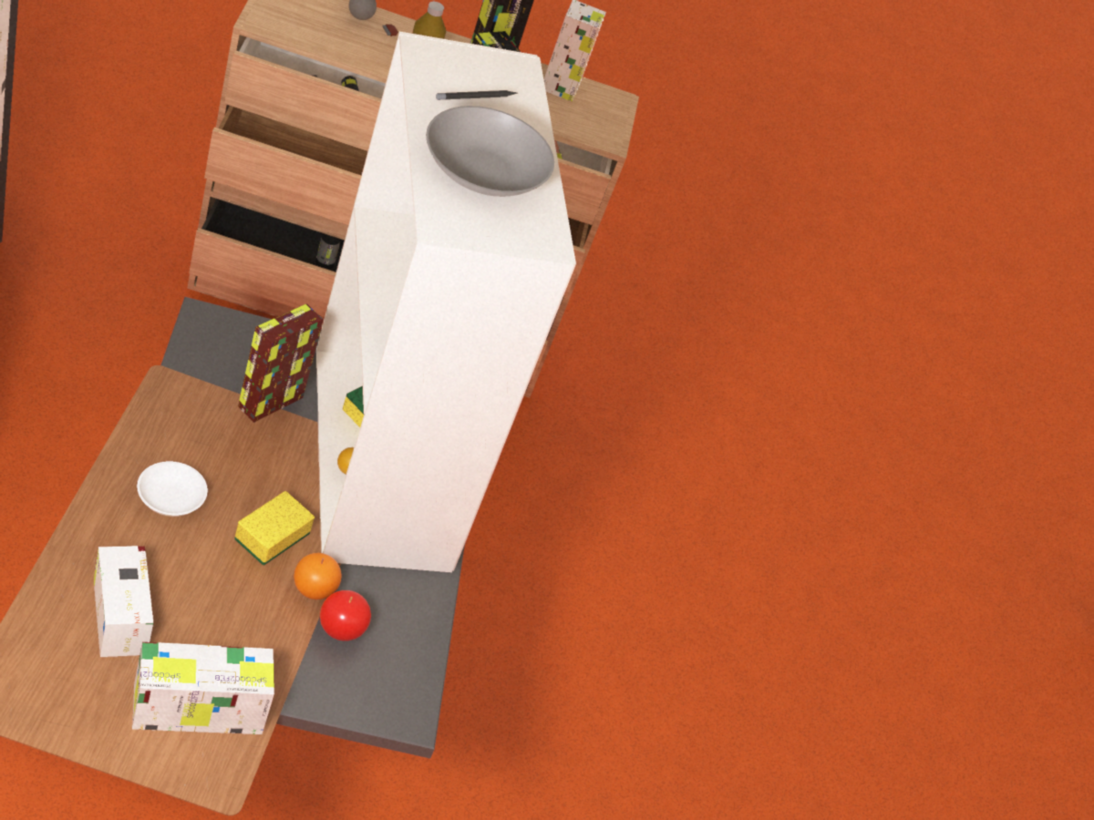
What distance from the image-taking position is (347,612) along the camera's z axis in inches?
88.83

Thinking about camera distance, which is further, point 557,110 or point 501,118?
point 557,110

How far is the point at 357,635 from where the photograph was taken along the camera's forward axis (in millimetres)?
2273

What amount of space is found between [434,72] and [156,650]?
81.9cm

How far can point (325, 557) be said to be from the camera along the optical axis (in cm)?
230.9

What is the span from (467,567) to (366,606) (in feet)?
3.97

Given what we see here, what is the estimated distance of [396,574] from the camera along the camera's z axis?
240.0 centimetres

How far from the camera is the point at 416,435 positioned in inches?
86.48

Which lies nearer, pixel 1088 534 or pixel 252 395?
pixel 252 395

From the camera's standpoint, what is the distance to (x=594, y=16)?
3.34 m

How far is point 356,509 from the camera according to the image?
7.535 feet

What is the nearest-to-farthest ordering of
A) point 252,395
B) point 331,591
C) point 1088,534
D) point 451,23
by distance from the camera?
point 331,591, point 252,395, point 1088,534, point 451,23

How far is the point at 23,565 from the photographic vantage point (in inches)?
125.49

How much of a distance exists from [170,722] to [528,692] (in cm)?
128.9

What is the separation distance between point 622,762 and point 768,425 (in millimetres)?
1077

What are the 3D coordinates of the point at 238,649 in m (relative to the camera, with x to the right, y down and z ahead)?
(-0.390, 0.303, 2.124)

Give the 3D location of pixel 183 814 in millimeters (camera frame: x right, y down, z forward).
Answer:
(-635, 709, 2936)
